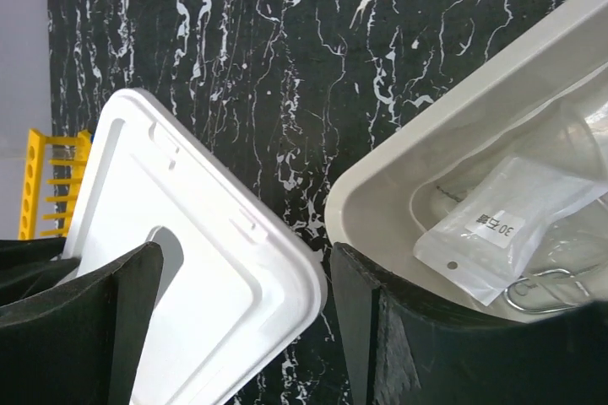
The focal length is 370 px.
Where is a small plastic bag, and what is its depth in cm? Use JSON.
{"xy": [477, 246], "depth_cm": 21.4}
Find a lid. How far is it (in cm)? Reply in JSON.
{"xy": [241, 297], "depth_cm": 24.1}
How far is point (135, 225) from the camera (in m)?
0.29
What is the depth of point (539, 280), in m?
0.27
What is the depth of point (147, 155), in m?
0.26
